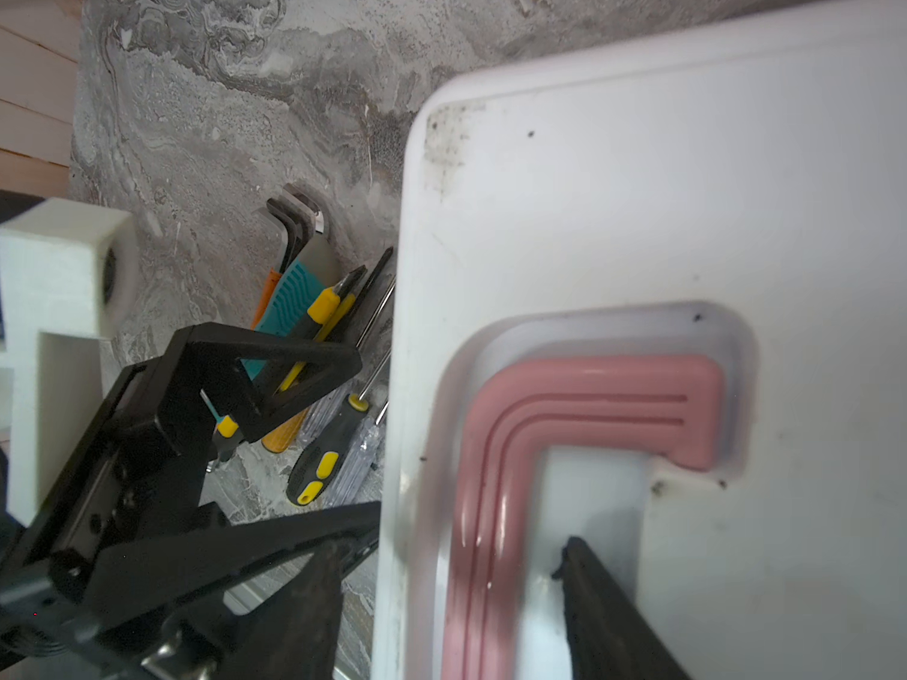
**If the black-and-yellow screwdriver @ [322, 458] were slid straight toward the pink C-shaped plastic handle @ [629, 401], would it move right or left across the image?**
right

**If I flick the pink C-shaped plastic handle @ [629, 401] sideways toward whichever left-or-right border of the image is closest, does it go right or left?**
right

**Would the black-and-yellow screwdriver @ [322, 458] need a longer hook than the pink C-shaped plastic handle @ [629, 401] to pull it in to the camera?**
yes

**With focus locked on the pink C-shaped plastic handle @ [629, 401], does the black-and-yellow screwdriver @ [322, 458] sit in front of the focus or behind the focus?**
behind the focus

